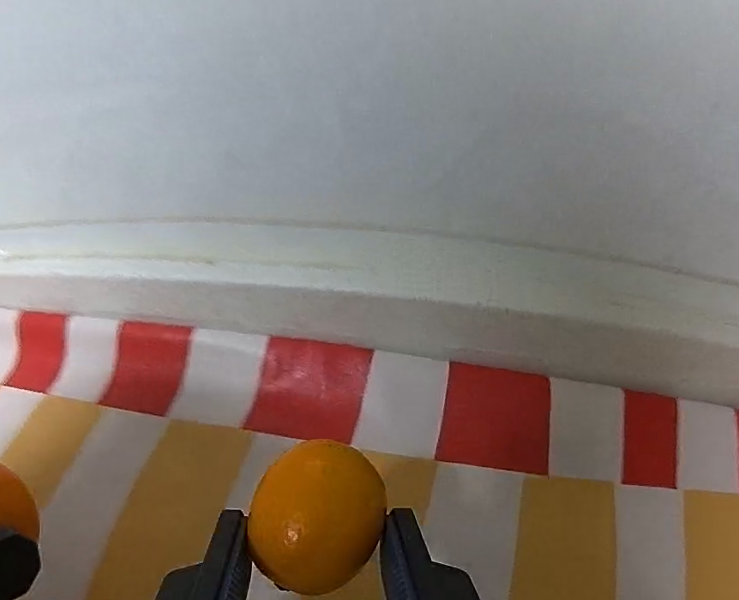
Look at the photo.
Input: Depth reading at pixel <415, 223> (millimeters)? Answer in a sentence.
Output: Seen from the camera, pixel <415, 223> lies at a depth of 199 mm.
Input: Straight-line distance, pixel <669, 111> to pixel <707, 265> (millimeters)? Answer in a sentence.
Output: Going straight from pixel <669, 111> to pixel <707, 265> covers 67 mm.
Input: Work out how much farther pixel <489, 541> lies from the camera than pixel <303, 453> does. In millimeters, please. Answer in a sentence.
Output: The difference in camera distance, pixel <489, 541> minus pixel <303, 453>, is 51 mm.
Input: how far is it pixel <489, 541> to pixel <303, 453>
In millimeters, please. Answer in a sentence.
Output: Going straight from pixel <489, 541> to pixel <303, 453> covers 89 mm.
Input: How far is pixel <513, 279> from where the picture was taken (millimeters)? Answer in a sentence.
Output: In this image, the depth of pixel <513, 279> is roughly 200 mm.
